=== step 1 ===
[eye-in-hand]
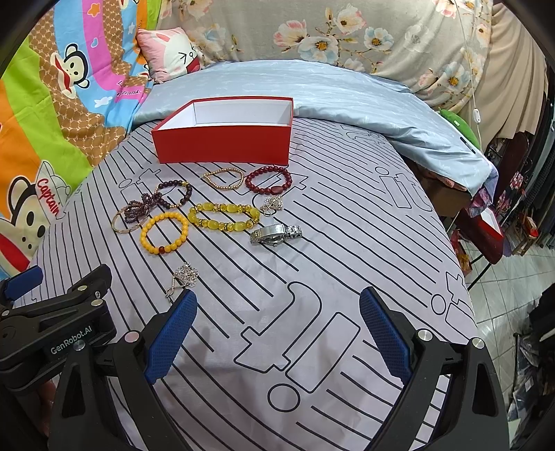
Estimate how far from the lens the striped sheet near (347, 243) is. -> Approx. 9.2 inches.
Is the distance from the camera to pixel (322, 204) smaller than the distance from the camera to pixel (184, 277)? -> No.
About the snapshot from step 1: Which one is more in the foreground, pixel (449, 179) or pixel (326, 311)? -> Pixel (326, 311).
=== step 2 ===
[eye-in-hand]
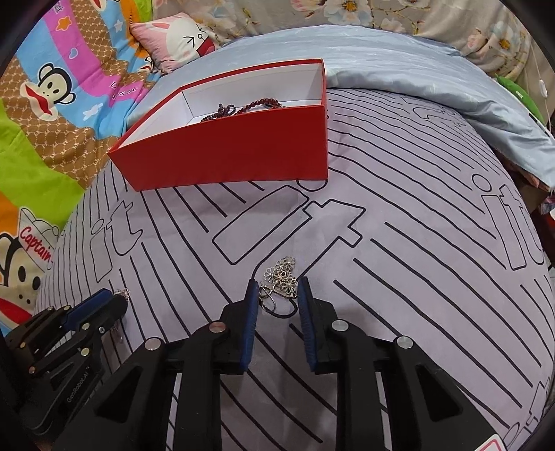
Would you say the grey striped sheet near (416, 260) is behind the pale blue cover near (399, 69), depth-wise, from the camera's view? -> No.
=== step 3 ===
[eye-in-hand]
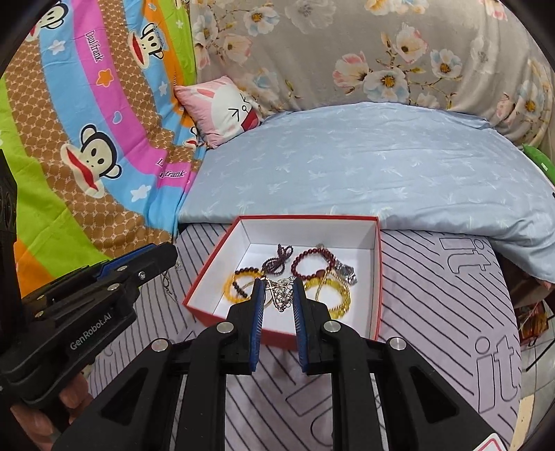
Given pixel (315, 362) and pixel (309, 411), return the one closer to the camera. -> Pixel (315, 362).
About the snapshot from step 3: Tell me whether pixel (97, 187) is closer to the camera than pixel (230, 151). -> Yes.
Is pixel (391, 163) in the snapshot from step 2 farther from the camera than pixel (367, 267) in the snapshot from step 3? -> No.
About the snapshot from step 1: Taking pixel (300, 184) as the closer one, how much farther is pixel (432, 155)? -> Approx. 6.0 inches.
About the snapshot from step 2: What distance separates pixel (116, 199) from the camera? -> Approx. 9.0 inches.
